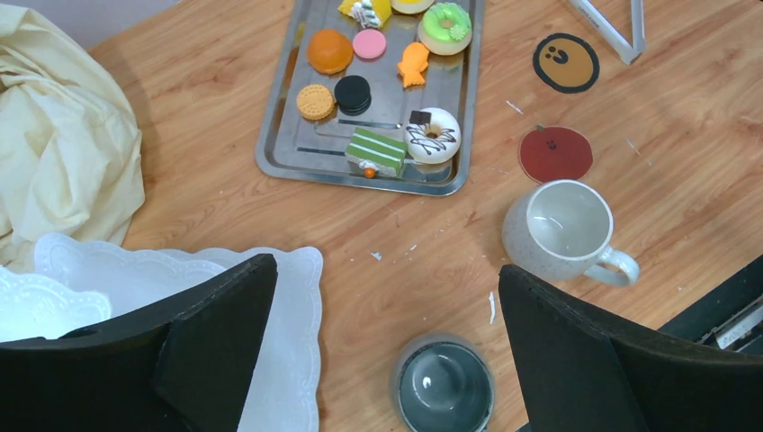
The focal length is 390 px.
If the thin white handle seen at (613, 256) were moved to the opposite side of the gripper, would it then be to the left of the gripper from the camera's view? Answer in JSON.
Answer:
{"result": "yes"}
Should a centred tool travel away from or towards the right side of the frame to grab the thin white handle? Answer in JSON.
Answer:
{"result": "towards"}
